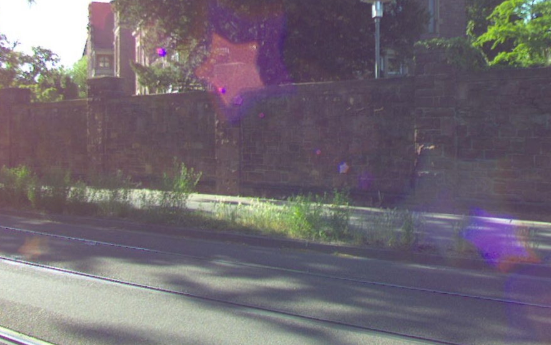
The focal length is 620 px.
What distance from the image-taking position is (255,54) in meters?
20.2

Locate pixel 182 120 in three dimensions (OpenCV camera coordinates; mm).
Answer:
(-2133, -1176, 14396)

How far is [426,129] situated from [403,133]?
1.62 feet

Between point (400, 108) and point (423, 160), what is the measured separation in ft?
3.29

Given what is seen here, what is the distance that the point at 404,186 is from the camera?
10883mm

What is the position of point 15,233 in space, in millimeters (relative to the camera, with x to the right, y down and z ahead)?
(-5071, 1138, 12358)

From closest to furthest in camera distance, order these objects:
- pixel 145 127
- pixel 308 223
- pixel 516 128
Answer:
pixel 308 223 < pixel 516 128 < pixel 145 127

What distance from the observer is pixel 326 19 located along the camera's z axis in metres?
20.5

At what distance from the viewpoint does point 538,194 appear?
375 inches

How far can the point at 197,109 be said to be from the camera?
1409 cm

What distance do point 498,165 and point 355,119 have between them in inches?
107

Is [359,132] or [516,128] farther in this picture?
[359,132]

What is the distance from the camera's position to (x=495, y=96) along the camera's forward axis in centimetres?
977

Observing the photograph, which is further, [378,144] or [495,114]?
[378,144]

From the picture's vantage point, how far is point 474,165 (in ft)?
33.2

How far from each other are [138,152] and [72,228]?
5015 millimetres

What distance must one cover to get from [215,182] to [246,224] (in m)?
4.48

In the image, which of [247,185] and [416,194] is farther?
[247,185]

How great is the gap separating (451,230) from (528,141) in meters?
2.01

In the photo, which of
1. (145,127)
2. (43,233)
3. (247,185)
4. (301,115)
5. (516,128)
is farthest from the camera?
(145,127)

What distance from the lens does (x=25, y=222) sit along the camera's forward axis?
11.4 meters

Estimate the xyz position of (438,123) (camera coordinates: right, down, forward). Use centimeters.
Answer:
(272, -80, 1030)

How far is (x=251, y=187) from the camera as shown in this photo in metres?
13.1
